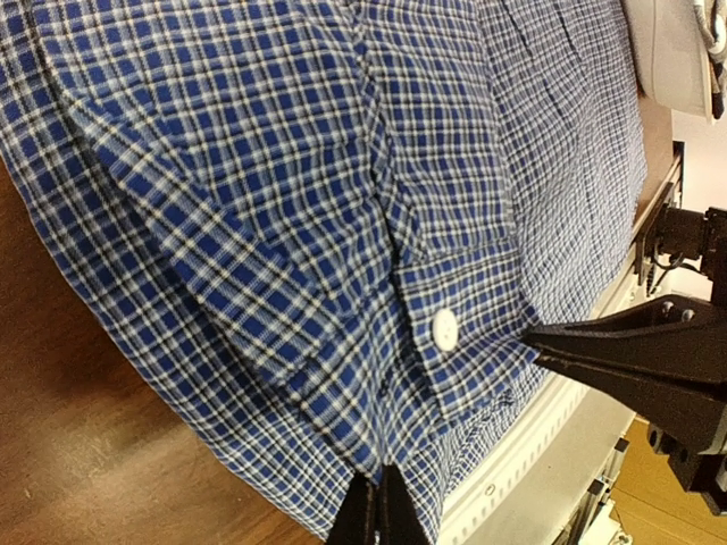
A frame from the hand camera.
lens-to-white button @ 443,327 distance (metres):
0.116
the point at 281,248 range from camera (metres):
0.090
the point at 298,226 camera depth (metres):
0.093
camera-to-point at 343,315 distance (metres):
0.096
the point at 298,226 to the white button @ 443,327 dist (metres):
0.054
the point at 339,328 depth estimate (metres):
0.093
